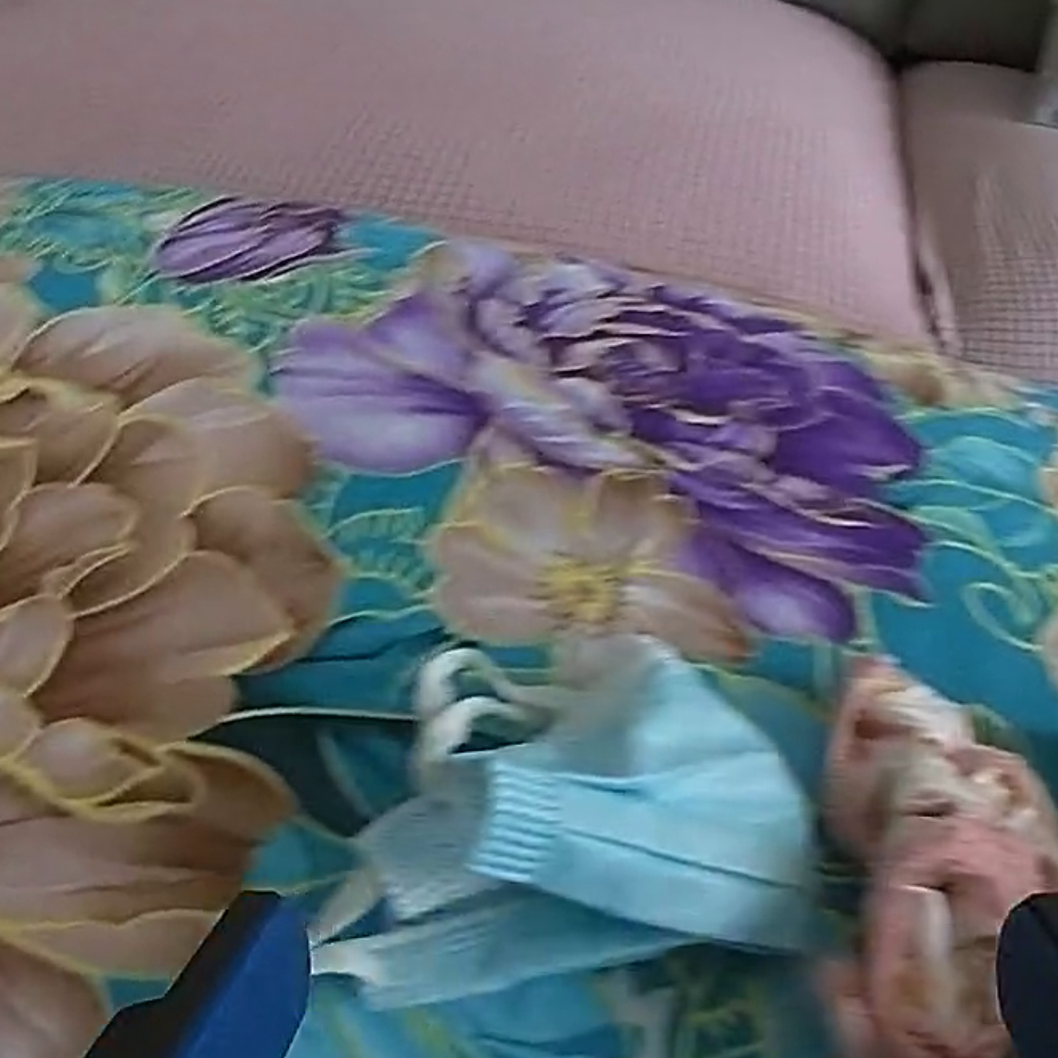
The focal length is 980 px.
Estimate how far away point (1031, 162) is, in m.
0.532
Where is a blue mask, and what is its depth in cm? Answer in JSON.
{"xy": [646, 822], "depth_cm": 16.8}
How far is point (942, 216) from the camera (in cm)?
50.2
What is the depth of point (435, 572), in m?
0.242
